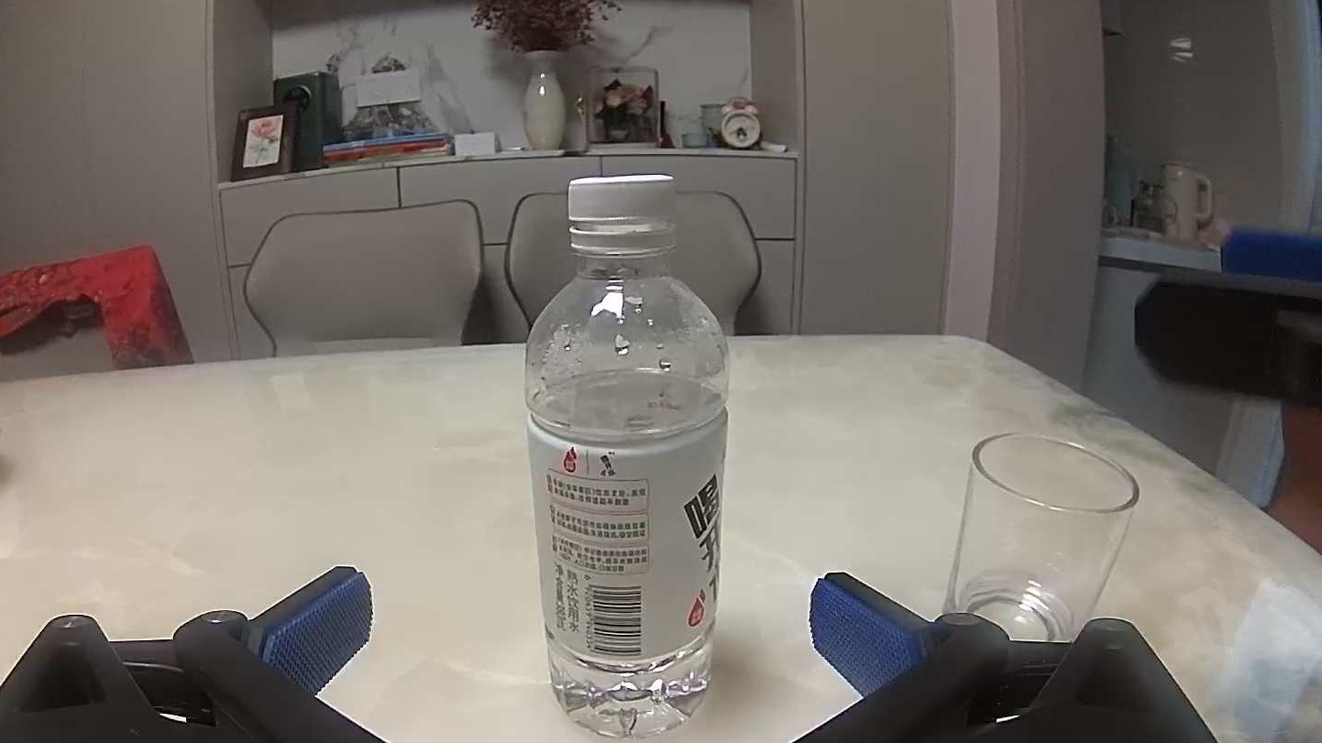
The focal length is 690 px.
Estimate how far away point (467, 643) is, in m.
0.27
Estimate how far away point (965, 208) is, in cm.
129.8
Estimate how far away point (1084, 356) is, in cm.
122.3
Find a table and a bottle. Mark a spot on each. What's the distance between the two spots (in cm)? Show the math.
Table: at (223, 473), depth ≈ 42.6 cm
Bottle: at (628, 454), depth ≈ 17.4 cm
Offset in the image plane ≈ 26.3 cm
Depth offset = 42.6 − 17.4 = 25.2 cm
Total distance = √(offset in the image plane² + depth offset²) = √(26.3² + 25.2²) = 36.4 cm
